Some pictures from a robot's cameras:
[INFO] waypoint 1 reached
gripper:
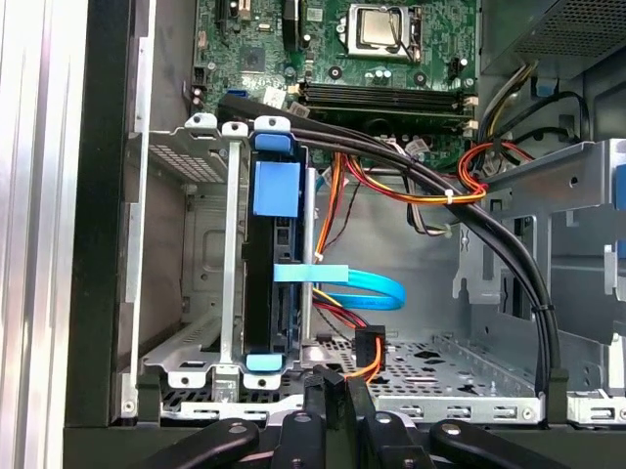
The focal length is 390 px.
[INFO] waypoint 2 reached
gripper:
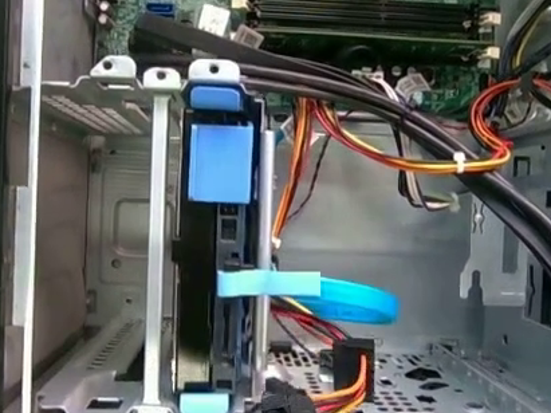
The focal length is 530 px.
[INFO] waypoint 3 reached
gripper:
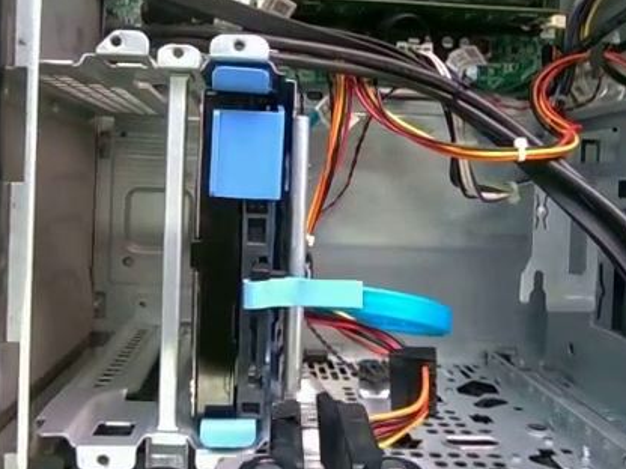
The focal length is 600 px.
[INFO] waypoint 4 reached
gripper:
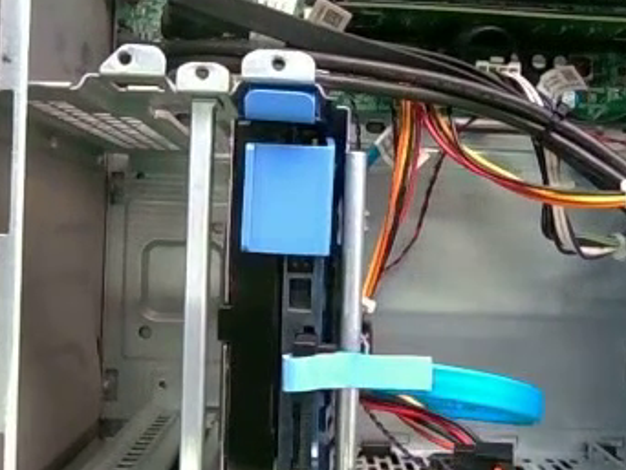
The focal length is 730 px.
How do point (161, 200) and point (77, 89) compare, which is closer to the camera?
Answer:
point (77, 89)
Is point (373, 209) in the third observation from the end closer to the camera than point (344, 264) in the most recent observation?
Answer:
no
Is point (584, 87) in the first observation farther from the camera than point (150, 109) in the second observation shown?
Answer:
yes
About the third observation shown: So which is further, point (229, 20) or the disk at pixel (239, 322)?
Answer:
point (229, 20)
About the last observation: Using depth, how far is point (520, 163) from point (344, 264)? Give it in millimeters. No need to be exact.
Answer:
176 mm
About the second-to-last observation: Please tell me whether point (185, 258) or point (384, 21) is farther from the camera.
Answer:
point (384, 21)
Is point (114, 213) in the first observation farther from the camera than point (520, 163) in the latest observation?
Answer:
no
